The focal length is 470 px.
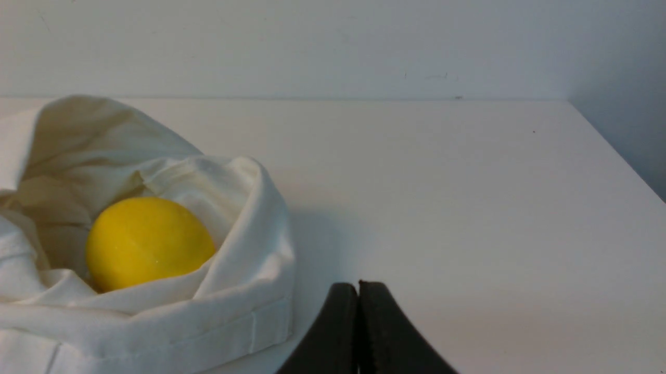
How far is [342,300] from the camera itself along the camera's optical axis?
0.10 m

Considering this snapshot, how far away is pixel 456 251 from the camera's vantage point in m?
0.36

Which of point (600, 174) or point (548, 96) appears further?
point (548, 96)

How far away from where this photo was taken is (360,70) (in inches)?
21.94

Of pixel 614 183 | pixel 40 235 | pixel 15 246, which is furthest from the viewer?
pixel 614 183

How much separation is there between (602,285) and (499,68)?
1.027 feet

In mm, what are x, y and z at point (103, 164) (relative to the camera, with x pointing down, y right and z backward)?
(-21, -160, -318)

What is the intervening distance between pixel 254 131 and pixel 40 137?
9.71 inches

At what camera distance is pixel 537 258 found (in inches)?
14.17

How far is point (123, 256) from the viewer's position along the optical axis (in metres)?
0.26

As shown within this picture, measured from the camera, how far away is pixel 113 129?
12.28 inches

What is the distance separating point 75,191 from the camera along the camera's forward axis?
305 millimetres

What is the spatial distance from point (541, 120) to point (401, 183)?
228mm

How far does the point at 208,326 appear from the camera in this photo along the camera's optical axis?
0.784 ft

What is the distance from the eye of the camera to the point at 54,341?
0.686ft

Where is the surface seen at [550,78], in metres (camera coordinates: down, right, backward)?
(-0.143, 0.252, -0.577)

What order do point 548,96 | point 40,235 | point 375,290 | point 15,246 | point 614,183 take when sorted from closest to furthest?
1. point 375,290
2. point 15,246
3. point 40,235
4. point 614,183
5. point 548,96

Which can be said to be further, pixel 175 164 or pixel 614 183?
pixel 614 183

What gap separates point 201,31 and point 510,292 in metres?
0.41

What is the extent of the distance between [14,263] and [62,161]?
0.10m

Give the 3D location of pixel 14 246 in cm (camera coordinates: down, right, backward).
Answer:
(2.3, -14.9, -21.4)

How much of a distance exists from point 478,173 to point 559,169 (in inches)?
3.29

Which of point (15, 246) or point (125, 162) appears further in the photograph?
point (125, 162)
